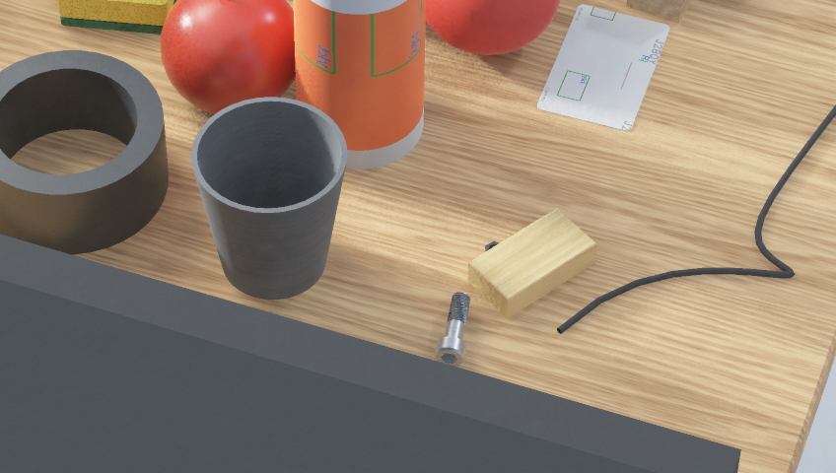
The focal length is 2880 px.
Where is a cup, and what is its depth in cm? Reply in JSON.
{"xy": [270, 173], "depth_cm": 150.5}
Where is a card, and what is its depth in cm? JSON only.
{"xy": [603, 67], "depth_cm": 160.5}
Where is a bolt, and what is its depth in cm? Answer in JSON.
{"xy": [454, 332], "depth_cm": 146.6}
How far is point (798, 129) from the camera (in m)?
1.577
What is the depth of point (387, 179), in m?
1.550
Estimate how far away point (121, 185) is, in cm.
148.9
